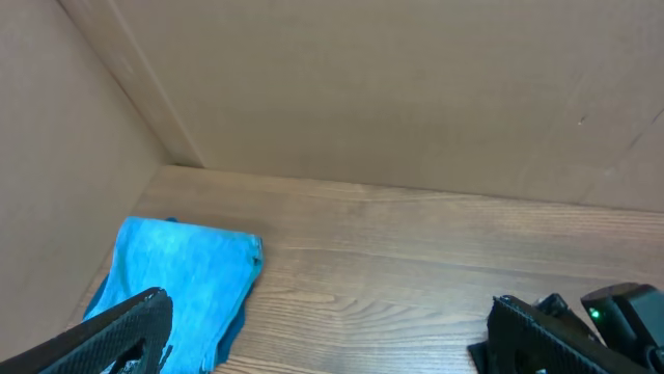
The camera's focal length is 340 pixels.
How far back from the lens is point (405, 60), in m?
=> 0.489
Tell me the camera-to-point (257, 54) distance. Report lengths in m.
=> 0.518
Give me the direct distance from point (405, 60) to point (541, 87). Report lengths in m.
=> 0.205
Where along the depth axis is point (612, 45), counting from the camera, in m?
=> 0.430
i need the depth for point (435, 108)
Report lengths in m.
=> 0.552
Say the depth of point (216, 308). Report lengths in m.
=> 0.526
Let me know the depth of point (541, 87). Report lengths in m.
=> 0.493
